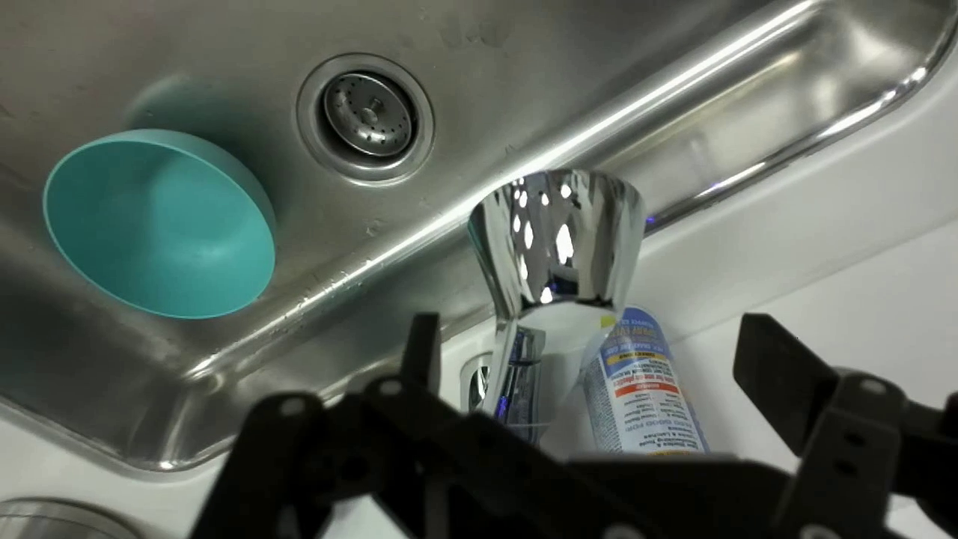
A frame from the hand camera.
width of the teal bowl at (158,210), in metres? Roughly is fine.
0.17

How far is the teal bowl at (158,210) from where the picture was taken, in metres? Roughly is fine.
0.49

